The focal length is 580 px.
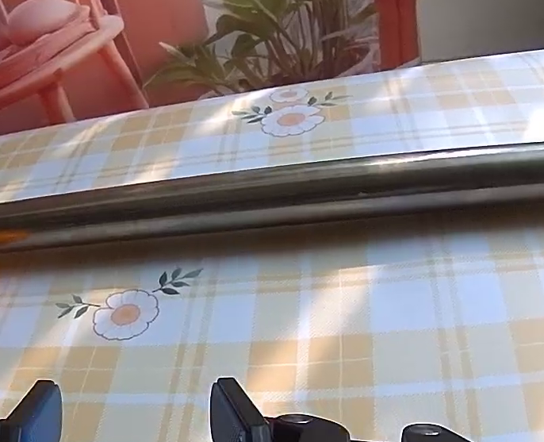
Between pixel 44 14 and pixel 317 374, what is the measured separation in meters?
0.578

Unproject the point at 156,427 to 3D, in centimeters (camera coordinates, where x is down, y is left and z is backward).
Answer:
(7.8, 4.2, -21.1)

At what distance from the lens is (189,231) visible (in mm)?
281

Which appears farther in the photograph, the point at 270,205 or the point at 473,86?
the point at 473,86

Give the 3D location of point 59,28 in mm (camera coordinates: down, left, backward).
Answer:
(-233, 244, -648)

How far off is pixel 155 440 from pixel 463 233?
0.521ft

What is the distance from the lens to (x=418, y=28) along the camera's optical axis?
975 mm

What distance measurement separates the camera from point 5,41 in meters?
0.613

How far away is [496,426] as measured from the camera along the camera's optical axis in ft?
0.619

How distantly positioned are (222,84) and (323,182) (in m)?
0.589

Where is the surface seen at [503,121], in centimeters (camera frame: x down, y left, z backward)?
(-5.7, -13.7, -32.3)

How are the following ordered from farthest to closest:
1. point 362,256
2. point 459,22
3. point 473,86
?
1. point 459,22
2. point 473,86
3. point 362,256

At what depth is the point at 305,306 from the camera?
9.67 inches

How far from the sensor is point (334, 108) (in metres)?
0.366

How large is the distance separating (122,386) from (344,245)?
0.378 ft

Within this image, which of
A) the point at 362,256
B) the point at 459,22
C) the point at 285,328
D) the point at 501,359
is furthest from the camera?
the point at 459,22

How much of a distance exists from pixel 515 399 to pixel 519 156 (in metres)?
0.110

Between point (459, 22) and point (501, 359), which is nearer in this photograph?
point (501, 359)

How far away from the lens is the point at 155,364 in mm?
234

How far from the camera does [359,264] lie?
0.258 meters

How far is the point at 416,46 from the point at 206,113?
70.7 centimetres

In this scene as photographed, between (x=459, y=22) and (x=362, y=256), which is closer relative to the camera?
(x=362, y=256)

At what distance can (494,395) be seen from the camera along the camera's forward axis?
0.648ft
